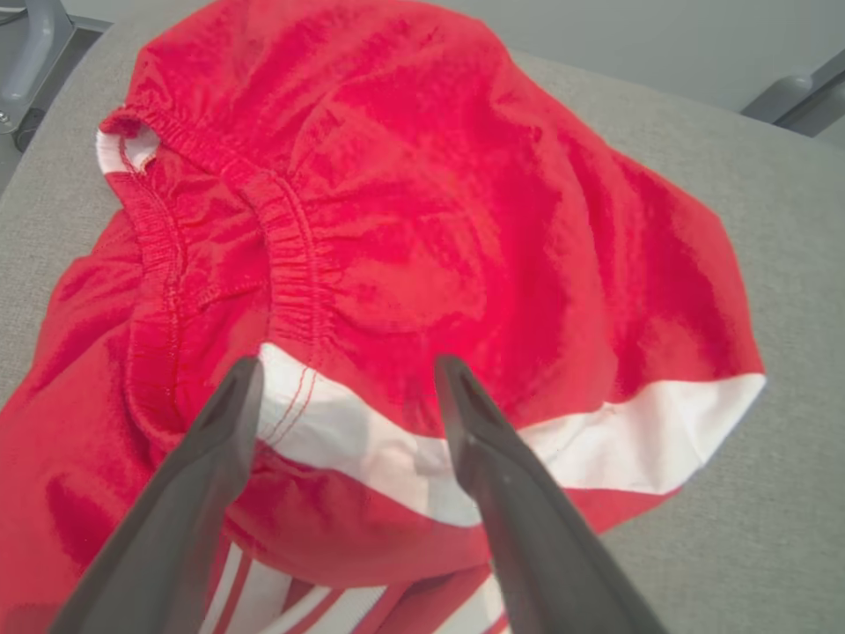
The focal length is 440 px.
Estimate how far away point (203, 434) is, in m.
0.080
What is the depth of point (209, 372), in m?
0.146
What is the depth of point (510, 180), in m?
0.169
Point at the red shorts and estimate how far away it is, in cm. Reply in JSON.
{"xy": [413, 177], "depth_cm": 16.5}
